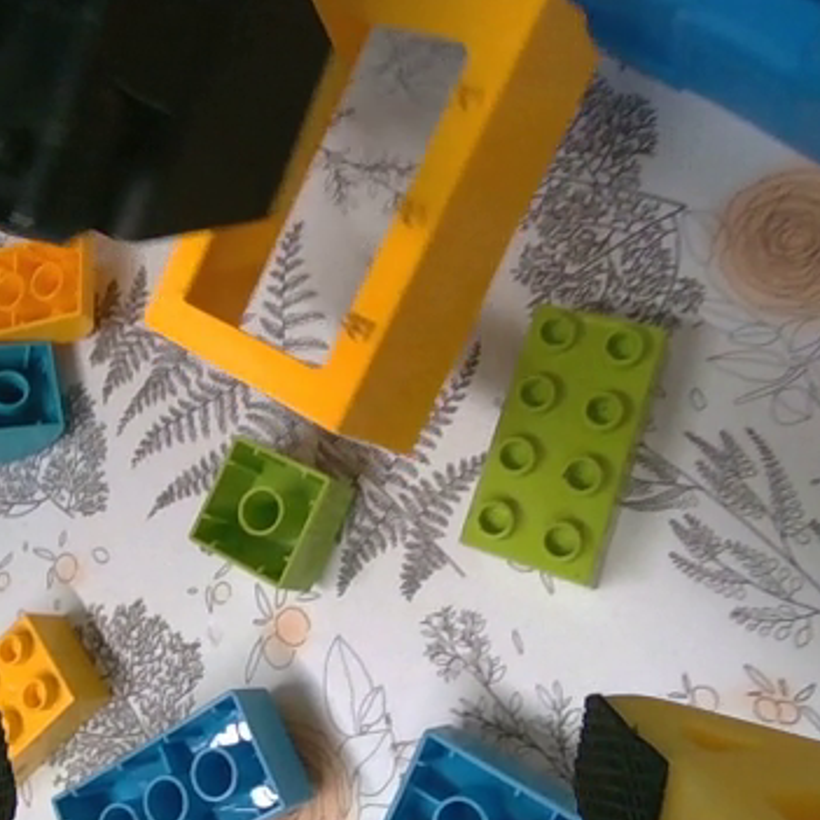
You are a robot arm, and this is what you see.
If a robot used the green brick seen at (x=580, y=395)'s position as its estimate of where the blue brick seen at (x=225, y=769) is, which way would that estimate be off in the image, left or right?
A: left B: right
B
Suppose someone rolled the orange lego seen at (x=526, y=71) directly at the blue brick seen at (x=225, y=769). Would it head toward the right or left of the photo?
A: right B: left
B
If this photo were rotated 180 degrees, which would then sit nearer the bottom edge, the orange lego seen at (x=526, y=71) or the green brick seen at (x=580, y=395)?
A: the green brick B: the orange lego
B
If the photo is rotated 90 degrees clockwise, which ends up farther left: the orange lego seen at (x=526, y=71) or the blue brick seen at (x=225, y=769)?
A: the orange lego B: the blue brick
B
